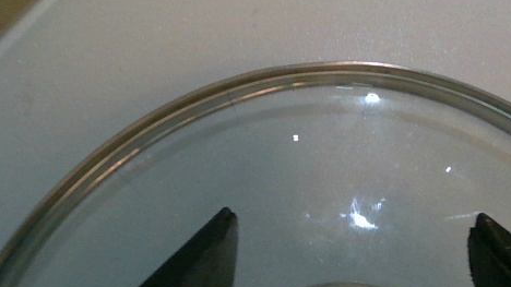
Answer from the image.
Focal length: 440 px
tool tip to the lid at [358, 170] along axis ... 0.057m
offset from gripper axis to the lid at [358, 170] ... right: 0.008m / down: 0.024m
